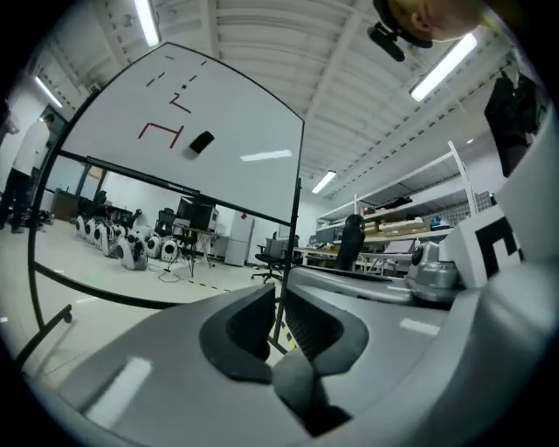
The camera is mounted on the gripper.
Figure out whether the spot at column 253, row 230 or the whiteboard @ column 227, row 113 is nearer the camera.
Of the whiteboard @ column 227, row 113 and the spot at column 253, row 230, the camera is closer to the whiteboard @ column 227, row 113.
Which one is closer up, the eraser @ column 202, row 142 or the spot at column 229, row 224?
Measured from the camera, the closer of the eraser @ column 202, row 142 and the spot at column 229, row 224 is the eraser @ column 202, row 142.
How far does the camera sit from the spot at column 203, row 209? (Unit: m)
The spot at column 203, row 209 is at a depth of 2.23 meters.
What distance separates the spot at column 362, row 203 from the camera? (Unit: m)
From the viewpoint of this photo, the spot at column 362, row 203 is 2.59 meters away.
